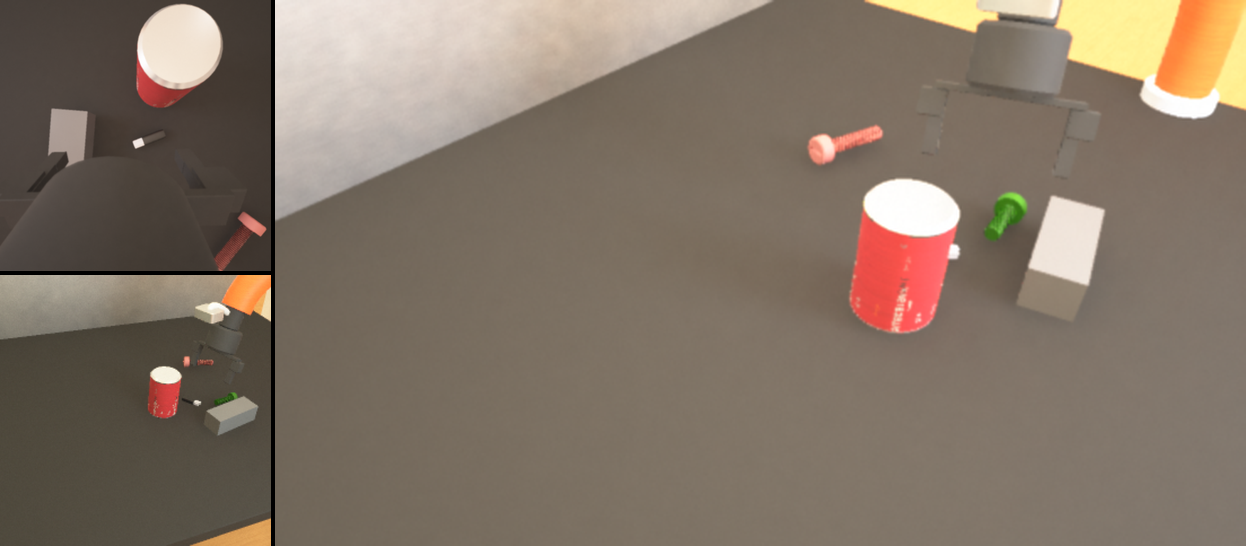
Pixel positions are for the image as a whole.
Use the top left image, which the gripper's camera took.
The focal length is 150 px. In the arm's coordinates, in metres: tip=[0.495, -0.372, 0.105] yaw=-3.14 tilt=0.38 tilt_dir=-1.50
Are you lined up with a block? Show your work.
Block: at (72, 134)
Going straight down, the gripper lands at: (127, 145)
Error right in the image ≈ -0.071 m
Error up in the image ≈ 0.021 m
Image right, in the arm's axes = (cos(yaw), sin(yaw)) = (cos(-3.14), sin(-3.14)) = (-1.000, -0.002)
Image up, in the arm's axes = (-sin(yaw), cos(yaw)) = (0.002, -1.000)
Move = error right · image right + error up · image up = -0.071 · (-1.000, -0.002) + 0.021 · (0.002, -1.000) = (0.071, -0.021) m
Target = tip + move = (0.495, -0.372) + (0.071, -0.021) = (0.566, -0.393) m
Length of the move = √(0.071² + (-0.021)²) = 0.074 m
Lined up (within 0.02 m)? 0.074 ≥ 0.02, so no
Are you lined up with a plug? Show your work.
Plug: at (149, 138)
Going straight down, the gripper lands at: (127, 145)
Error right in the image ≈ 0.036 m
Error up in the image ≈ 0.011 m
Image right, in the arm's axes = (cos(yaw), sin(yaw)) = (cos(-3.14), sin(-3.14)) = (-1.000, -0.002)
Image up, in the arm's axes = (-sin(yaw), cos(yaw)) = (0.002, -1.000)
Move = error right · image right + error up · image up = 0.036 · (-1.000, -0.002) + 0.011 · (0.002, -1.000) = (-0.036, -0.011) m
Target = tip + move = (0.495, -0.372) + (-0.036, -0.011) = (0.459, -0.383) m
Length of the move = √((-0.036)² + (-0.011)²) = 0.038 m
Lined up (within 0.02 m)? 0.038 ≥ 0.02, so no
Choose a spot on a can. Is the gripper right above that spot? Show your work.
Can: at (176, 53)
Going straight down, the gripper lands at: (127, 145)
Error right in the image ≈ 0.050 m
Error up in the image ≈ 0.087 m
Image right, in the arm's axes = (cos(yaw), sin(yaw)) = (cos(-3.14), sin(-3.14)) = (-1.000, -0.002)
Image up, in the arm's axes = (-sin(yaw), cos(yaw)) = (0.002, -1.000)
Move = error right · image right + error up · image up = 0.050 · (-1.000, -0.002) + 0.087 · (0.002, -1.000) = (-0.050, -0.087) m
Target = tip + move = (0.495, -0.372) + (-0.050, -0.087) = (0.445, -0.459) m
Length of the move = √((-0.050)² + (-0.087)²) = 0.100 m
Lined up (within 0.02 m)? 0.100 ≥ 0.02, so no
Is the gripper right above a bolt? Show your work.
Bolt: at (238, 239)
Going straight down, the gripper lands at: (127, 145)
Error right in the image ≈ 0.158 m
Error up in the image ≈ -0.136 m
Image right, in the arm's axes = (cos(yaw), sin(yaw)) = (cos(-3.14), sin(-3.14)) = (-1.000, -0.002)
Image up, in the arm's axes = (-sin(yaw), cos(yaw)) = (0.002, -1.000)
Move = error right · image right + error up · image up = 0.158 · (-1.000, -0.002) + (-0.136) · (0.002, -1.000) = (-0.158, 0.136) m
Target = tip + move = (0.495, -0.372) + (-0.158, 0.136) = (0.337, -0.236) m
Length of the move = √((-0.158)² + 0.136²) = 0.208 m
Lined up (within 0.02 m)? 0.208 ≥ 0.02, so no
